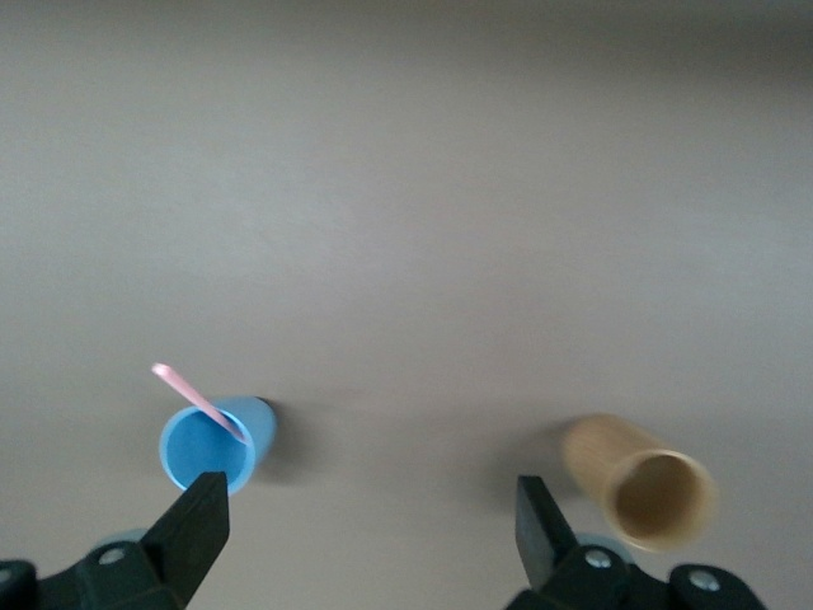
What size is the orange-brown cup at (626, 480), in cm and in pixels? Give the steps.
True size ≈ 14.0 cm
Edges: (564, 444), (705, 526)
Size in the image = √((705 − 564)² + (526 − 444)²) = 163 px
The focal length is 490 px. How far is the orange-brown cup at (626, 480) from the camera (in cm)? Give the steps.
Depth = focal length × true size / size in the image = 490 × 14.0 / 163 = 42.1 cm
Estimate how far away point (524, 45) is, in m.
0.498
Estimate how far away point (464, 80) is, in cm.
50.1
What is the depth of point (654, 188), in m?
0.496
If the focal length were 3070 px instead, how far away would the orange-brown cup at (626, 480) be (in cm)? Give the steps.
Depth = focal length × true size / size in the image = 3070 × 14.0 / 163 = 263.7 cm
